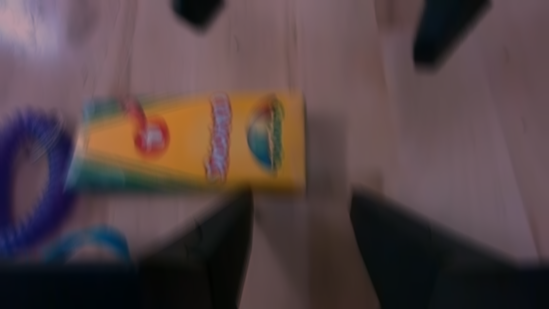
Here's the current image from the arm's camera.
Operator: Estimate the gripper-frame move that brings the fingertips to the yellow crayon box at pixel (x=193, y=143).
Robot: 1.6 inches to the left, 0.9 inches up and 0.2 inches forward, gripper frame.
